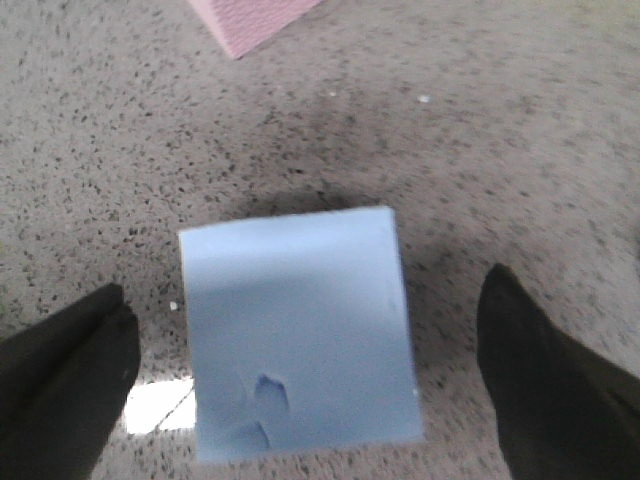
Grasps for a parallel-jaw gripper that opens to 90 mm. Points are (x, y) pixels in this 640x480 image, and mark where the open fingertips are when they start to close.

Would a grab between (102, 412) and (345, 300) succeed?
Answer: No

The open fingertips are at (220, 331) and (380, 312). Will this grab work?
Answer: No

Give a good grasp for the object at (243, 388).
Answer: [[175, 337], [424, 306]]

